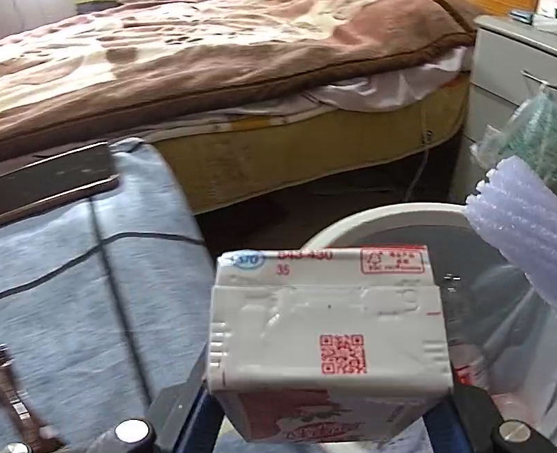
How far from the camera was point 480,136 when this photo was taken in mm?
905

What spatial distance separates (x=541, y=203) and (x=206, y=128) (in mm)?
650

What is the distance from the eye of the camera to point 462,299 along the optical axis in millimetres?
300

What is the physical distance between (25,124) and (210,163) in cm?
35.0

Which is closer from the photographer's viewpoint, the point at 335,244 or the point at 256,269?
the point at 256,269

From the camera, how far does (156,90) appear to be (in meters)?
0.720

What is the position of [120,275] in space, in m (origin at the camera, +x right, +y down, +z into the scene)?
(-0.104, 0.031, 0.265)

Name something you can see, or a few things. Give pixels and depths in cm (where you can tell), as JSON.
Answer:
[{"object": "white trash bin", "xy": [382, 224], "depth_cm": 31.6}, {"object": "phone", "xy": [45, 193], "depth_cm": 35.5}, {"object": "milk carton", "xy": [327, 338], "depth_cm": 8.5}, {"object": "blue-clothed table", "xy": [52, 289], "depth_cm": 26.3}, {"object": "foam net sleeve", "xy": [541, 234]}]

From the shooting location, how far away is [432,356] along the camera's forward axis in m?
0.081

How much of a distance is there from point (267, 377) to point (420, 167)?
1.014 meters

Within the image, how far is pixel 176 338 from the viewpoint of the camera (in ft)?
0.746

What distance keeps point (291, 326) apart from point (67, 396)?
0.600 feet

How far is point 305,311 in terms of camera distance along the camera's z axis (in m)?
0.088

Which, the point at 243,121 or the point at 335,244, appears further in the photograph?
the point at 243,121

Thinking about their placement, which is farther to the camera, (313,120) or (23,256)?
(313,120)

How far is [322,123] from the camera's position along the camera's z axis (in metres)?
0.816

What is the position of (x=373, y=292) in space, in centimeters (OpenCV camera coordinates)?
(2.1, 1.4, 9.0)

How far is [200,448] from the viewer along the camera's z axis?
0.083 meters
